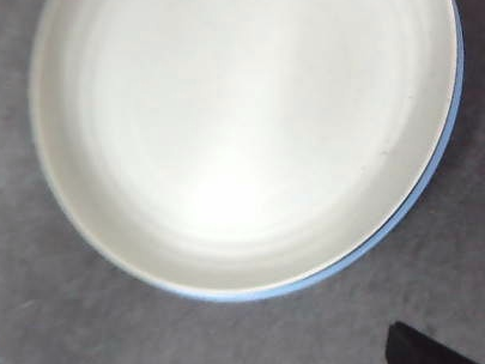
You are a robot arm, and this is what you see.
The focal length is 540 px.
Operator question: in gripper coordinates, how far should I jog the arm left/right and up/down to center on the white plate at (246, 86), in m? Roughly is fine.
0.03 meters right and 0.03 meters up
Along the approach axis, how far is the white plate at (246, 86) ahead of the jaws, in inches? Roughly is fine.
7 inches
